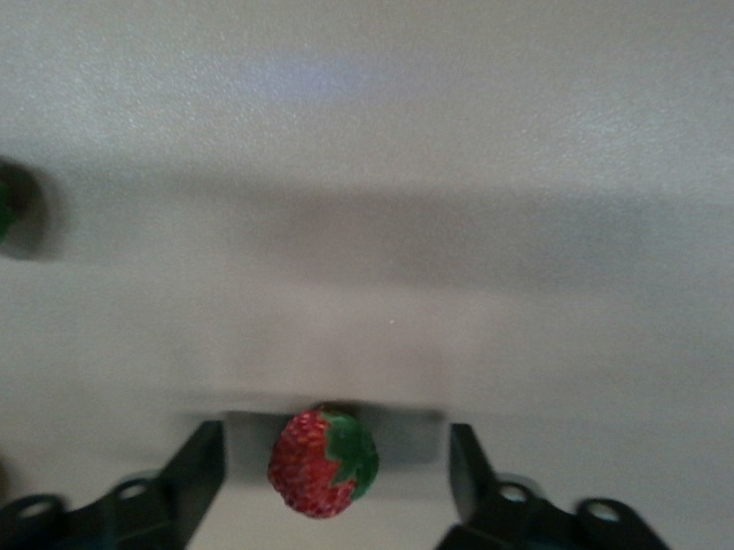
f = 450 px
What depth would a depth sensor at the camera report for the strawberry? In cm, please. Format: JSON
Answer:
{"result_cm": 13.4}
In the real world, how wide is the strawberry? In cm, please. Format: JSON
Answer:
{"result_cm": 3.3}
